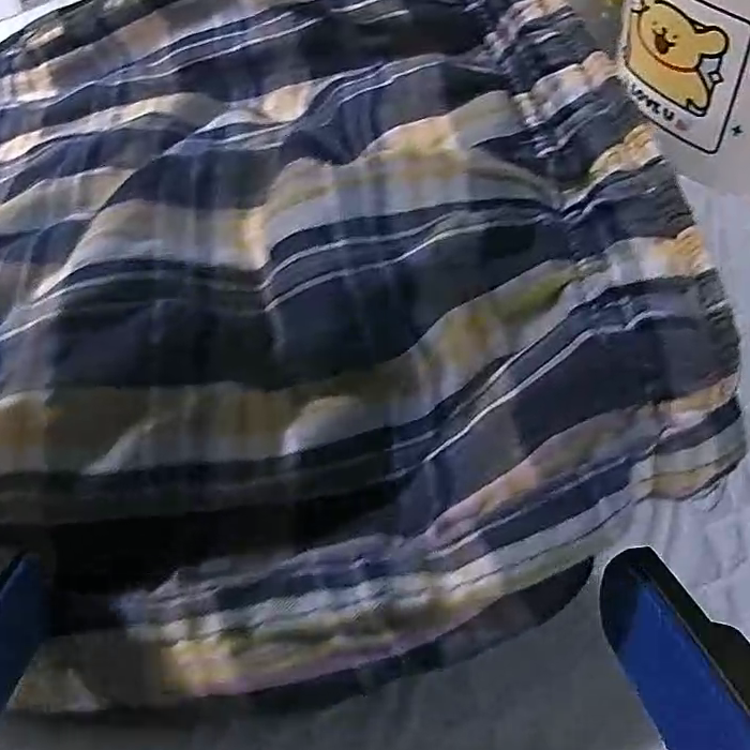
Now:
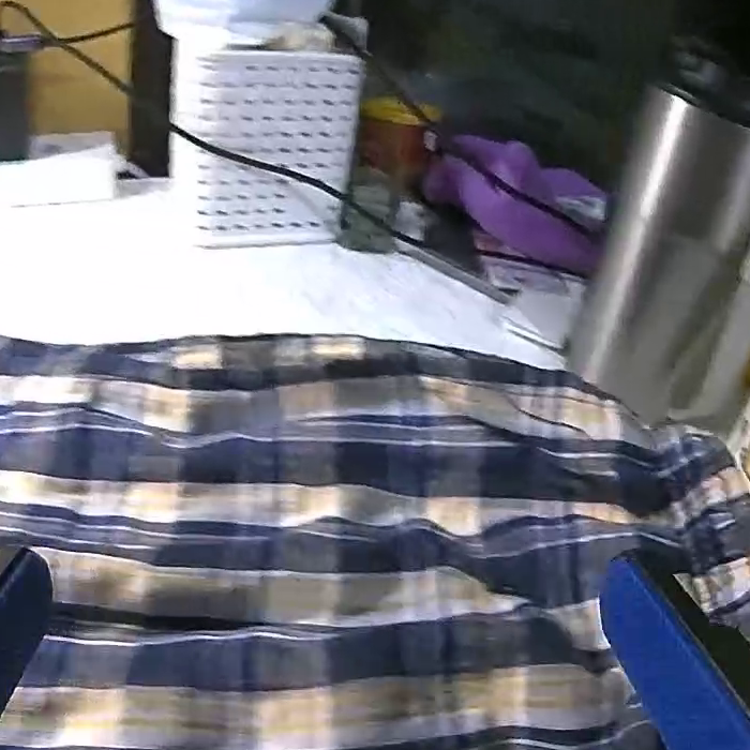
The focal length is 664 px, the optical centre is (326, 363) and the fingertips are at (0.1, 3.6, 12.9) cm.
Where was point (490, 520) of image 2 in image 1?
[314, 95]
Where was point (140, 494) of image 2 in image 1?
[8, 148]
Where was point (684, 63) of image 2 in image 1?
out of view
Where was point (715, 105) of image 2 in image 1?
out of view
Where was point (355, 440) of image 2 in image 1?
[190, 63]
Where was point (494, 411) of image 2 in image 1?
out of view
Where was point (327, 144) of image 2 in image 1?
out of view
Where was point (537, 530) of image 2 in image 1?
[345, 86]
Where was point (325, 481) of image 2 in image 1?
[162, 95]
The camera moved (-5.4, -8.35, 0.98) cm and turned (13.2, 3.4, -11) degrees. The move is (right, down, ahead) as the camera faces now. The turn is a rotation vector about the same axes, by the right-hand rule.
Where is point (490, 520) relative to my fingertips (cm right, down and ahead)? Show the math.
Same point in image 1: (314, 95)
Lens distortion: too large to triangulate
Estimated depth ≈ 19.0 cm
Right of the camera ≈ 4.9 cm
Down from the camera ≈ 4.7 cm
From the fingertips = (right, down, depth) − fingertips = (4.9, 4.7, 19.0) − (0.1, 3.6, 12.9) = (4.8, 1.1, 6.1) cm
Would the fingertips close on that exact spot? no
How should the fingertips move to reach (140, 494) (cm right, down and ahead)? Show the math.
Same point in image 1: (8, 148)
Lens distortion: too large to triangulate
Estimated depth ≈ 19.2 cm
Right of the camera ≈ -5.6 cm
Down from the camera ≈ 4.0 cm
From the fingertips = (right, down, depth) − fingertips = (-5.6, 4.0, 19.2) − (0.1, 3.6, 12.9) = (-5.7, 0.4, 6.3) cm
Would the fingertips close on that exact spot? no
